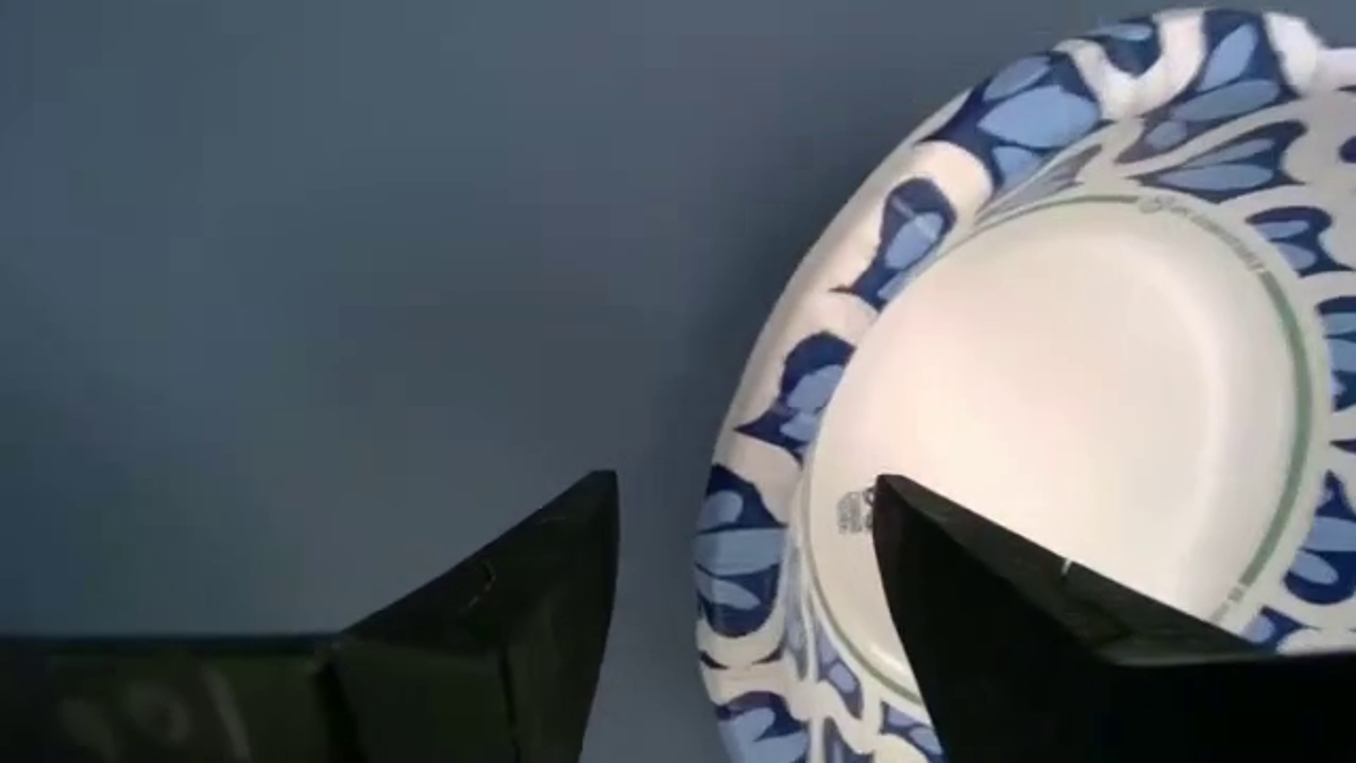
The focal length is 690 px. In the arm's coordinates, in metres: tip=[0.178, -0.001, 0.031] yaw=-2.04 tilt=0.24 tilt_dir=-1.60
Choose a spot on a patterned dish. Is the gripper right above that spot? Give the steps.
Patterned dish: at (1013, 147)
Spot straight below the gripper: (756, 499)
Error right in the image ≈ 0.034 m
Error up in the image ≈ 0.053 m
Image right, in the arm's axes = (cos(yaw), sin(yaw)) = (cos(-2.04), sin(-2.04)) = (-0.452, -0.892)
Image up, in the arm's axes = (-sin(yaw), cos(yaw)) = (0.892, -0.452)
Move = error right × image right + error up × image up = 0.034 × (-0.452, -0.892) + 0.053 × (0.892, -0.452) = (0.032, -0.054) m
New position = tip + move = (0.178, -0.001) + (0.032, -0.054) = (0.210, -0.055) m
Distance to move = √(0.032² + (-0.054)²) = 0.063 m
Lined up (within 0.02 m)? 0.063 ≥ 0.02, so no
